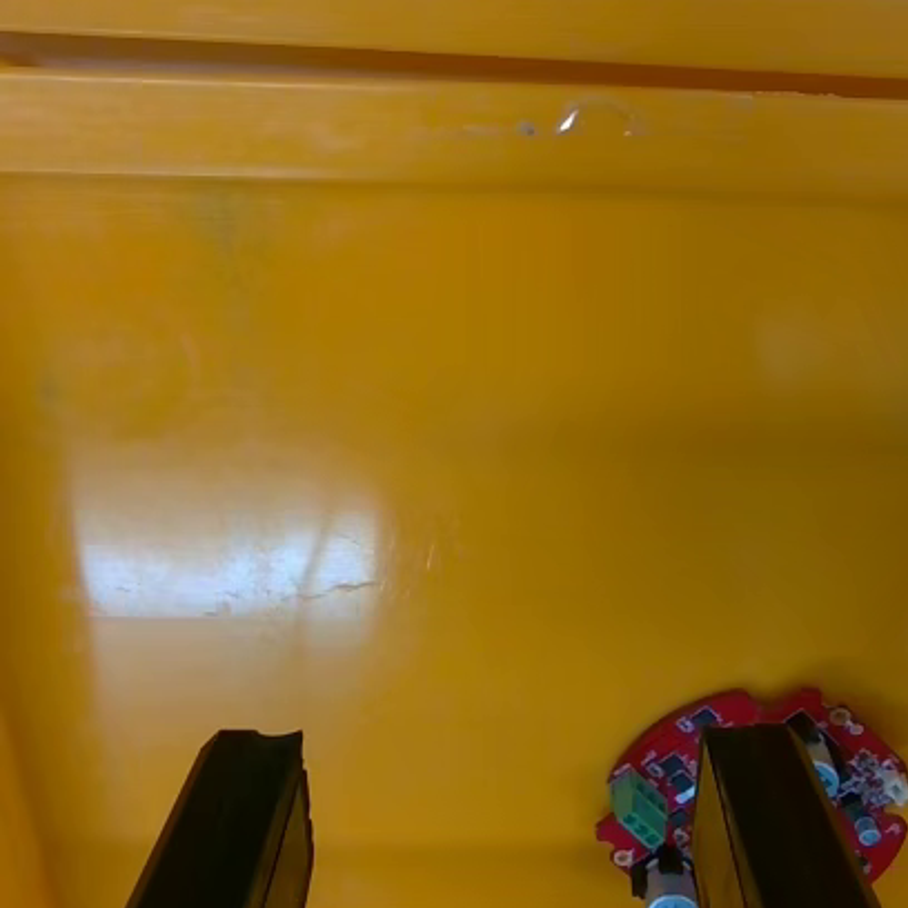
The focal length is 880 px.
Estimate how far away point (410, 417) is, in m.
0.215
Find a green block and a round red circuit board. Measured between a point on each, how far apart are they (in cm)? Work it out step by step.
Green block: at (633, 800), depth ≈ 25.6 cm
Round red circuit board: at (668, 755), depth ≈ 26.0 cm
Gap across the image ≈ 1.6 cm
Depth gap = 26.0 − 25.6 = 0.4 cm
Distance = √(gap across the image² + depth gap²) = √(1.6² + 0.4²) = 1.6 cm
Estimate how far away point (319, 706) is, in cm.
25.1
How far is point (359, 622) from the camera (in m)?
0.240
